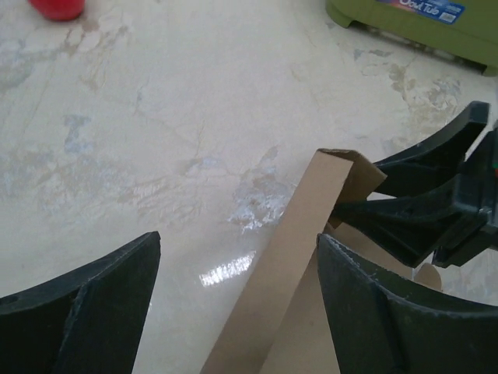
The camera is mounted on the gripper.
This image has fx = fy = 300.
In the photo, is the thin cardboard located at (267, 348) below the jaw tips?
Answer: yes
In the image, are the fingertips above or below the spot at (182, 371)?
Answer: above
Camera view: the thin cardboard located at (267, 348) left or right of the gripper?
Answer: right
